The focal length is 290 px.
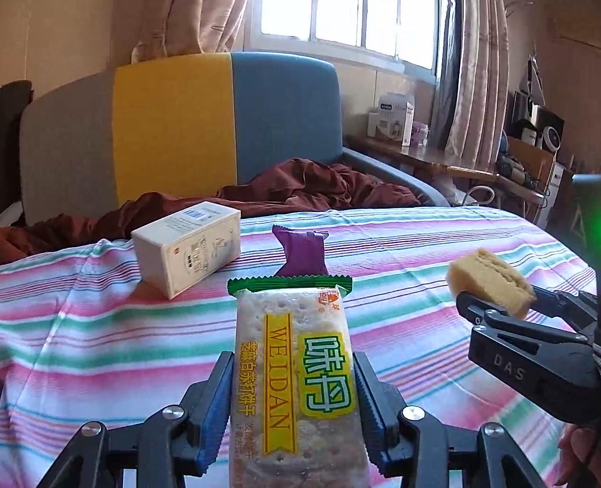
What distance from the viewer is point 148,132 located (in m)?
0.714

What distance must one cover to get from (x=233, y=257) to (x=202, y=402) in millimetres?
218

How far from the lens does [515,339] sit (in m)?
0.108

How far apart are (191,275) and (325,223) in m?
0.205

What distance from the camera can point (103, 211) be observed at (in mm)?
721

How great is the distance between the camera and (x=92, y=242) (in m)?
0.338

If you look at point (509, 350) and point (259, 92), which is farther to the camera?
point (259, 92)

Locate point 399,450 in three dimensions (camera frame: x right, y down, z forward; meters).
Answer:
(0.028, 0.056, 0.060)

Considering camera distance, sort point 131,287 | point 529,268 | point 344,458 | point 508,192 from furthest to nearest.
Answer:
point 508,192, point 529,268, point 131,287, point 344,458

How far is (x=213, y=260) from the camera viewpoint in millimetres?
259

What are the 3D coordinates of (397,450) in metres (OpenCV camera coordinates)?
(0.028, 0.056, 0.060)

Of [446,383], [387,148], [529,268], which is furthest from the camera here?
[387,148]

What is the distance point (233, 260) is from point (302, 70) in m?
0.833

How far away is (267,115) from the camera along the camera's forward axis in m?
0.835

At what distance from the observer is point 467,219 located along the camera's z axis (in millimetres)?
483

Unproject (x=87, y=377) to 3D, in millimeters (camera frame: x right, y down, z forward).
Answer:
(-148, 87, 140)

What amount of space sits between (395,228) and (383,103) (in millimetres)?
1001

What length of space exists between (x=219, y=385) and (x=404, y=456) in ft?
0.209

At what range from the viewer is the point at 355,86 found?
120.5cm

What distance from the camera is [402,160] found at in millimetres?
956

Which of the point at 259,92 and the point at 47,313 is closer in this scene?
the point at 47,313

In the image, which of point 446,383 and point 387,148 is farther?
point 387,148

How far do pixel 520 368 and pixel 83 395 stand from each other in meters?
0.253
